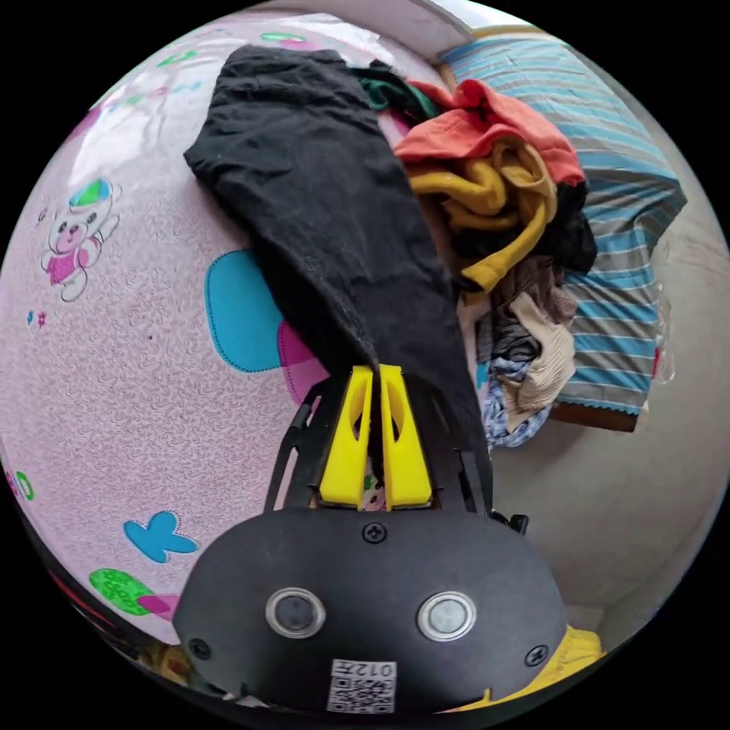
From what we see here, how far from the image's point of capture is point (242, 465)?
17.8 centimetres

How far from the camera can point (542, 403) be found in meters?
0.479

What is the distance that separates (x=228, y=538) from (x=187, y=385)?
155mm

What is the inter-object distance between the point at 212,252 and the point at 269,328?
8.8 centimetres

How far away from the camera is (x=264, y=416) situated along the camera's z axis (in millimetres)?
187

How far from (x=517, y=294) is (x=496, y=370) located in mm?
209

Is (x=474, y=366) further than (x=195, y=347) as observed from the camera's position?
Yes

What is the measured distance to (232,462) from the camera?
0.172m

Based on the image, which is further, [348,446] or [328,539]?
[348,446]

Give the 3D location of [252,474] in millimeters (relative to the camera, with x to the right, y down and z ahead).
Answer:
(-119, 104, 184)

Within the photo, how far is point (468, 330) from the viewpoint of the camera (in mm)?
412

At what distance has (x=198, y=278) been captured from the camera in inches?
5.22

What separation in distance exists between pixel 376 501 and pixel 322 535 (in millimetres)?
291

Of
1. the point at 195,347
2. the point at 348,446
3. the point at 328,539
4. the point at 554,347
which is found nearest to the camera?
the point at 328,539

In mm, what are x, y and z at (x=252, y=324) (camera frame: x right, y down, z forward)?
(-103, -42, 170)

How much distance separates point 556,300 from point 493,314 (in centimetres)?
30.9

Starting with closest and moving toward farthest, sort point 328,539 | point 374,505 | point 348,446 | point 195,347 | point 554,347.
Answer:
point 328,539 < point 348,446 < point 195,347 < point 374,505 < point 554,347

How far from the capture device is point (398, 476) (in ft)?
0.225

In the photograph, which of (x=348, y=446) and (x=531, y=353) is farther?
(x=531, y=353)

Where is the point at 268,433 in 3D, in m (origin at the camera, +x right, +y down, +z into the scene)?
(-0.098, 0.059, 0.192)

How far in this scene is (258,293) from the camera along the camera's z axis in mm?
168

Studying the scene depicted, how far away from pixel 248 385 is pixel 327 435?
0.132m

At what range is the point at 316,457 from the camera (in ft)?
0.239
